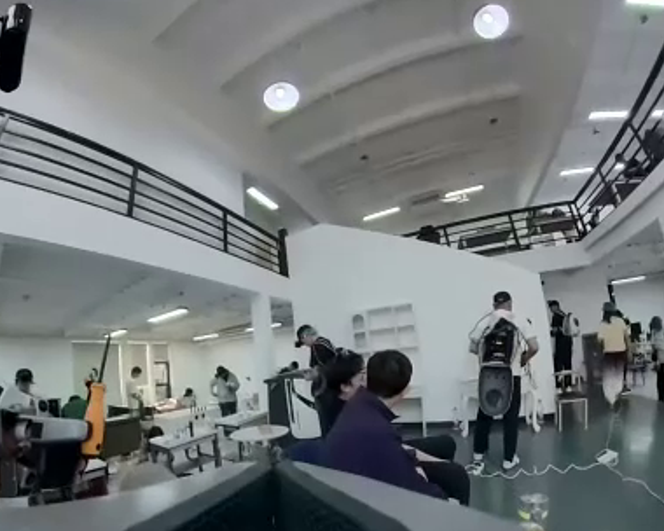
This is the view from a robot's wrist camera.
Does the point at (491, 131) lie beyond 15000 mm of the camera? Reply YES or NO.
NO
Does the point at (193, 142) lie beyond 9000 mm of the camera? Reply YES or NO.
NO
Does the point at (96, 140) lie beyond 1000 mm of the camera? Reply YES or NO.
YES
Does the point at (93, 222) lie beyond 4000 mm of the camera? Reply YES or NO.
NO
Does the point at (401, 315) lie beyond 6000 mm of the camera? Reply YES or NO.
NO
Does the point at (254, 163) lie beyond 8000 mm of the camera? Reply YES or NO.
NO
